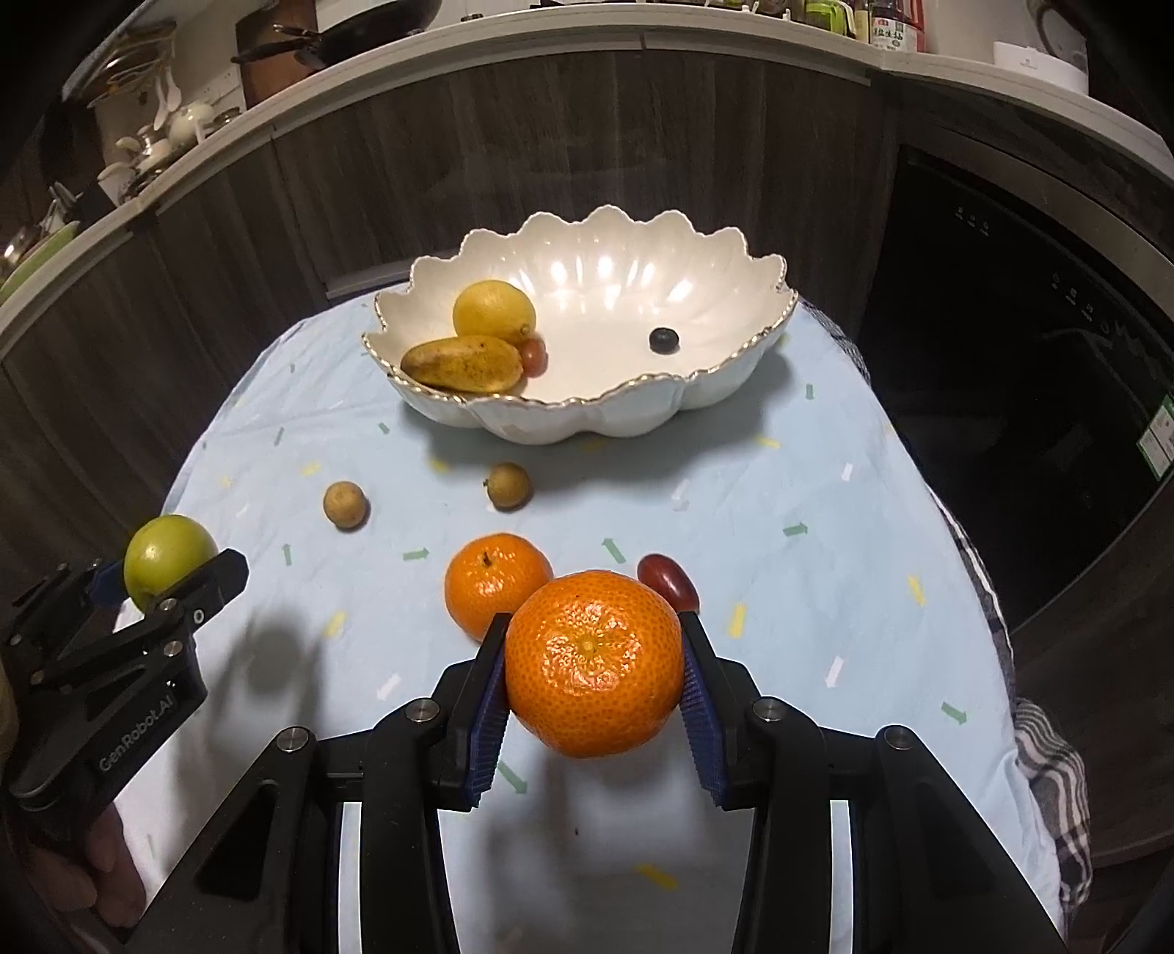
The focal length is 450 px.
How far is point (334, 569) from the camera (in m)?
0.218
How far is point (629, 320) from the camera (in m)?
0.335
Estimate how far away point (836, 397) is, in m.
0.258
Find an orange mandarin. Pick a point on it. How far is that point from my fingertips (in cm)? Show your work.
Where the fingertips would meet: pixel (597, 631), depth ≈ 12.9 cm
Orange mandarin: pixel (595, 661), depth ≈ 8.9 cm
Forward = object depth - fingertip depth = 8.9 - 12.9 = -4.0 cm
Right of the fingertips ≈ -0.1 cm
Down from the fingertips ≈ -0.5 cm
Total distance = √(forward² + right² + down²) = √((-4.0)² + (-0.1)² + (-0.5)²) = 4.0 cm
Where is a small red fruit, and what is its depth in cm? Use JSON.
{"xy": [534, 354], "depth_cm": 28.8}
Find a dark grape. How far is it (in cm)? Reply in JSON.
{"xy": [662, 340], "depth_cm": 29.4}
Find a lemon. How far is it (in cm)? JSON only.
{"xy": [494, 312], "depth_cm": 27.4}
